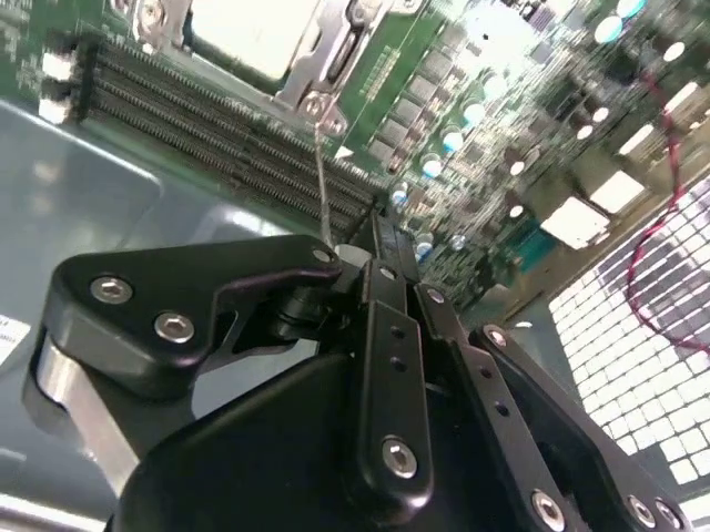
> the spot at pixel (506, 156) further from lens than the spot at pixel (653, 354)
True or false?
True.
> How far apart, point to point, are the cpu at (252, 32) and the spot at pixel (37, 118)? Report lengths in m.
Close to 0.111 m.
> Which is farther away in this picture, the cpu at (252, 32) or the spot at pixel (376, 406)?
That would be the cpu at (252, 32).
> Which is nearest the camera out of the spot at pixel (37, 118) and the spot at pixel (606, 385)?
The spot at pixel (606, 385), by the look of it.
> how about the spot at pixel (138, 154), is it farther than 0.1 m from the camera
True or false?
True.
